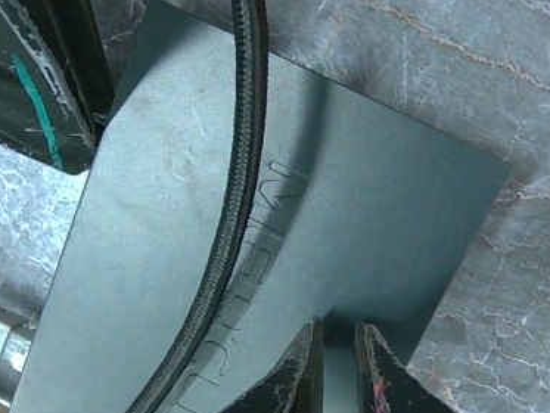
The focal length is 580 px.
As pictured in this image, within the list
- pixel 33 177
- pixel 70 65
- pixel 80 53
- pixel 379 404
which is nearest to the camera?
pixel 379 404

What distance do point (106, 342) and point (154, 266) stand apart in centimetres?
2.8

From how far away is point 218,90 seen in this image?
0.151 m

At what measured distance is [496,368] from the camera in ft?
0.543

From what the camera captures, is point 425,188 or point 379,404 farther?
point 425,188

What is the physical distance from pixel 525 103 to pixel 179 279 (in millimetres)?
107

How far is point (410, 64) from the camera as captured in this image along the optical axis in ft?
0.535

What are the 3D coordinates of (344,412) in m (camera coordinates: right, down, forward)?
(0.019, 0.056, 0.152)

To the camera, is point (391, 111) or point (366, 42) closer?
point (391, 111)

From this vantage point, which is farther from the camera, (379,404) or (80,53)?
(80,53)

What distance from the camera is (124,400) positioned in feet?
0.553

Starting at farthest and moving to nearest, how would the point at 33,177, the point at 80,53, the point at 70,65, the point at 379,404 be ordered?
1. the point at 33,177
2. the point at 80,53
3. the point at 70,65
4. the point at 379,404

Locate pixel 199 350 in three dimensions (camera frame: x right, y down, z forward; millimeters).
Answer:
(-21, 40, 160)

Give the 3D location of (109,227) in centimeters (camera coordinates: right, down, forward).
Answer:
(-4.4, 0.6, 16.3)

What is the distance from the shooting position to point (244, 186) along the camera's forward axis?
138mm

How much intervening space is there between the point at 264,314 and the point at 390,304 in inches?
1.33

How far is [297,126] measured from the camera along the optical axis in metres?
0.148

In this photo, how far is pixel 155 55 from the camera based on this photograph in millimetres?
154

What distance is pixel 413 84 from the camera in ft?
0.536

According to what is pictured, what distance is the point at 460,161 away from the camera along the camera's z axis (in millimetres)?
139

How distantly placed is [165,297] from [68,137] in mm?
48

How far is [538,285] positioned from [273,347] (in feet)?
0.260

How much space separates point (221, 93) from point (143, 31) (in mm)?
25
